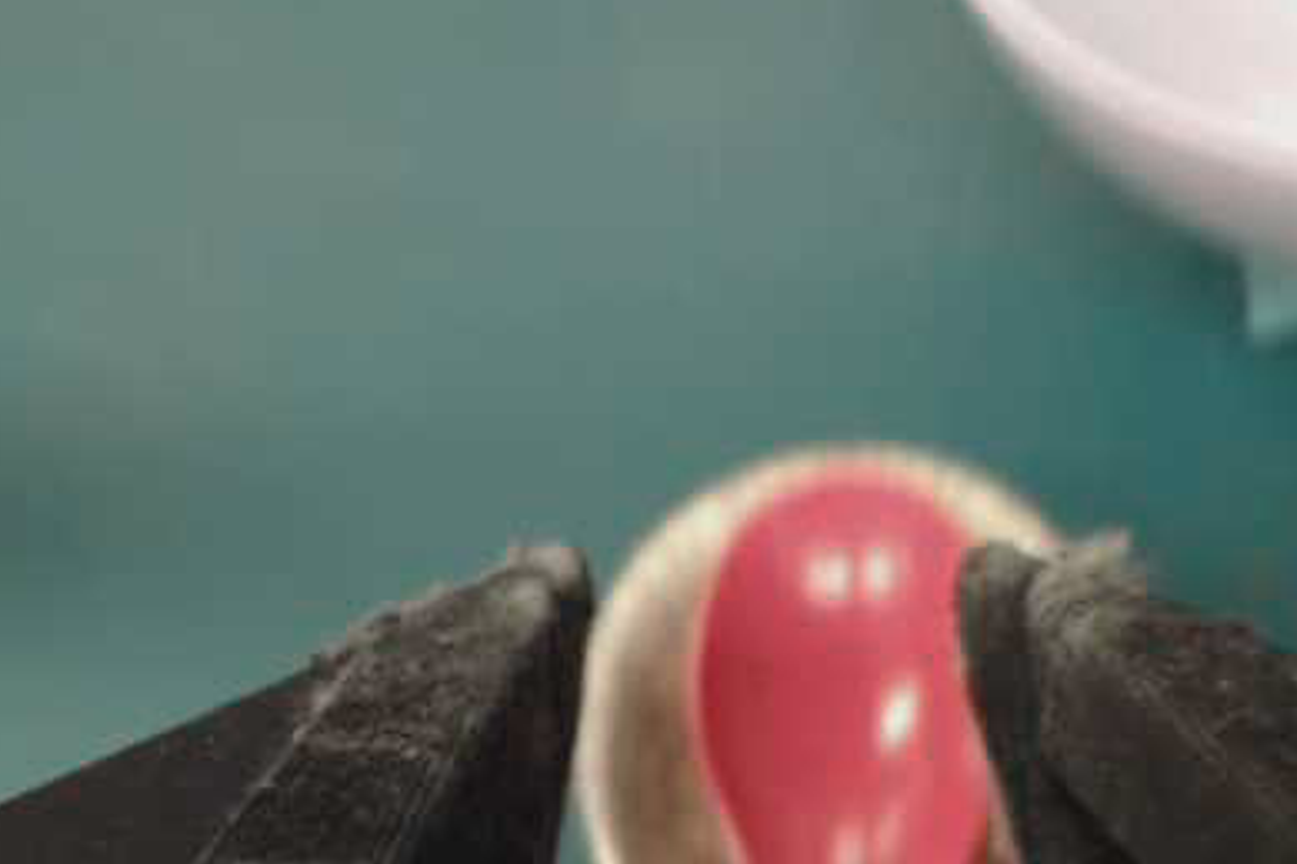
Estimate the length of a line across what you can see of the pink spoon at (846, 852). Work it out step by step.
True size ≈ 2.7 cm
Opposite edges: (745, 861), (981, 841)
Apparent size = √((981 − 745)² + (861 − 841)²) = 237 px
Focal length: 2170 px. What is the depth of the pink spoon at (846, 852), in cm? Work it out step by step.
Distance = focal length × true size ÷ apparent size = 2170 × 2.7 ÷ 237 = 24.7 cm
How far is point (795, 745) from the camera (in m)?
0.250
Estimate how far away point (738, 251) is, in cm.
34.4
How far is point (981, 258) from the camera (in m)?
0.333
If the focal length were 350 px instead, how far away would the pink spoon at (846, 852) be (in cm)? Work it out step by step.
Distance = focal length × true size ÷ apparent size = 350 × 2.7 ÷ 237 = 4.0 cm
